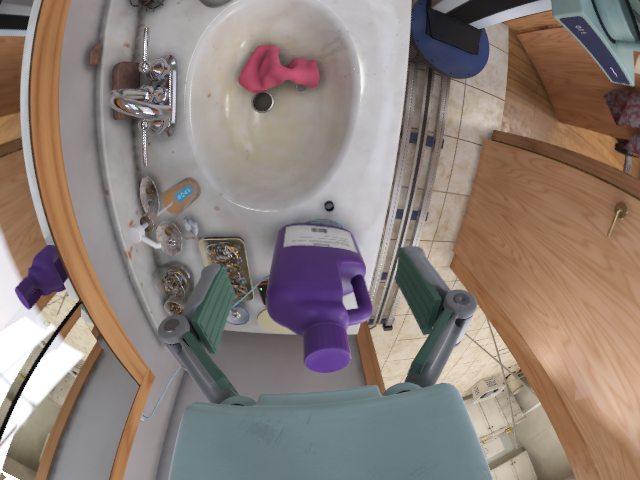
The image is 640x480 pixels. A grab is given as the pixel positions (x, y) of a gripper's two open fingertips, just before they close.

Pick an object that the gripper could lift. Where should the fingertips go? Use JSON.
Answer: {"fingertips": [[185, 231], [201, 215]]}

